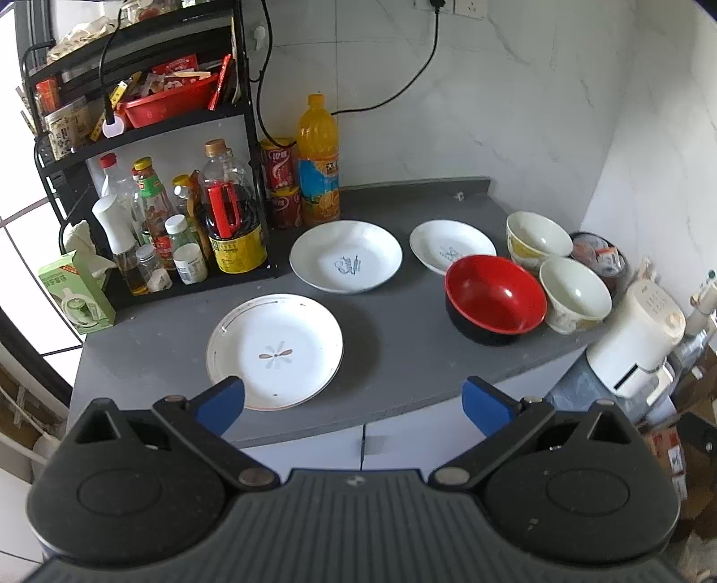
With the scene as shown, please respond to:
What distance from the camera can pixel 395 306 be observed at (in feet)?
1.864

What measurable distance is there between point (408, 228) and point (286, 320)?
0.362m

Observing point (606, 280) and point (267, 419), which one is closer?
point (267, 419)

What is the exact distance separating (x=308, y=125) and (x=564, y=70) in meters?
0.737

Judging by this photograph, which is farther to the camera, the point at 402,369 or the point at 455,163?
the point at 455,163

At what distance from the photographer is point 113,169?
0.495 meters

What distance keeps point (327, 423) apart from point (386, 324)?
0.636 feet

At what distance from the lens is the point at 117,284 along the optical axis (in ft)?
1.942

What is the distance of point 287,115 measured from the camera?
0.600 meters

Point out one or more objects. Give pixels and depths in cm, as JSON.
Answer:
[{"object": "orange juice bottle", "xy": [318, 162], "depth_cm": 60.3}, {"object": "smaller plate", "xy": [448, 245], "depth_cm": 68.0}, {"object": "grey counter", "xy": [395, 350], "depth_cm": 50.7}, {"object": "white appliance", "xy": [637, 341], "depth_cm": 58.4}, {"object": "flower-pattern plate", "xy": [274, 350], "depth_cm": 49.5}, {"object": "red bowl", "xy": [495, 298], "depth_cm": 54.3}]

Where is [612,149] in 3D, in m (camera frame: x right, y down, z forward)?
(0.927, -0.536, 0.840)

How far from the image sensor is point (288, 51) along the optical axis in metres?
0.501

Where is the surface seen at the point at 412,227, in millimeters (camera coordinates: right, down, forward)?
(131, -160, 733)

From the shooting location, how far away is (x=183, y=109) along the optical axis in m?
0.404

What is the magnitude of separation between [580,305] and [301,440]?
21.77 inches

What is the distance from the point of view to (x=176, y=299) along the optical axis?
578mm

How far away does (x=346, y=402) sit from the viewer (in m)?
0.445

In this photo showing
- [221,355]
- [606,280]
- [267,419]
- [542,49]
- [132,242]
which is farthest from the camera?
[606,280]
